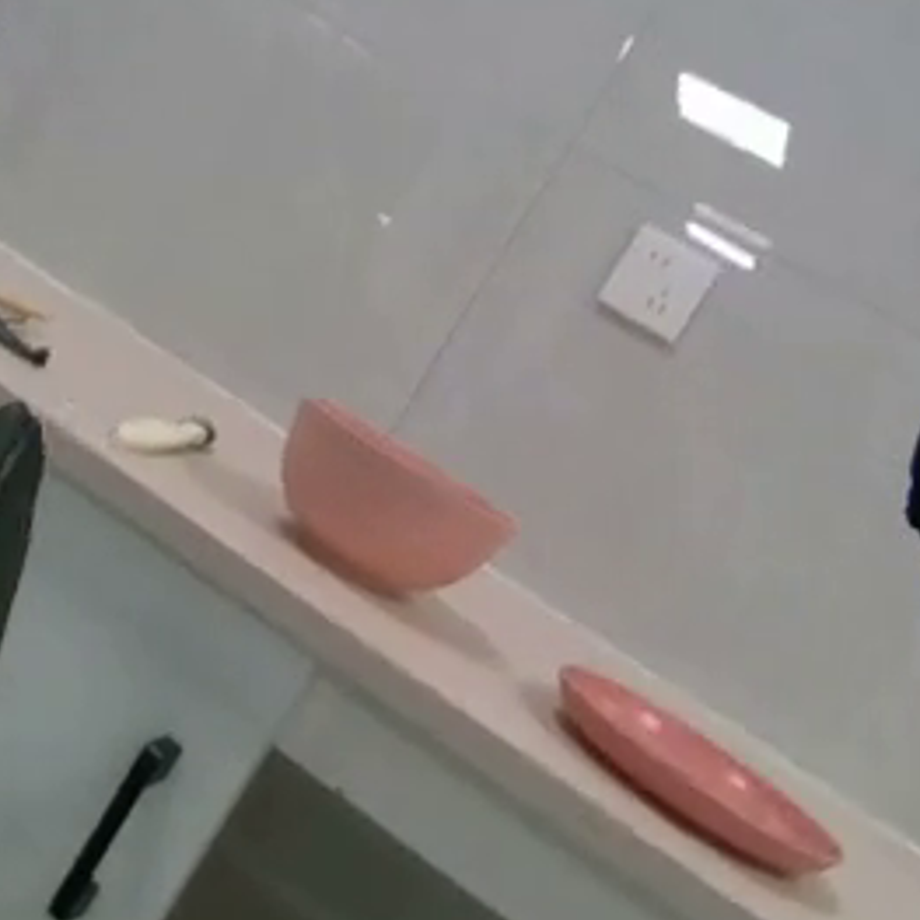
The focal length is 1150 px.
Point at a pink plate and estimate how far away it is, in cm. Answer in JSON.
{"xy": [683, 771], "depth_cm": 53.2}
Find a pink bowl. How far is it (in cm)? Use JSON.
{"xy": [390, 519], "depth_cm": 59.4}
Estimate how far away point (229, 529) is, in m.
0.55
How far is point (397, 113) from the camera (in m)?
1.15
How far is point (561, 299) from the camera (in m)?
1.09
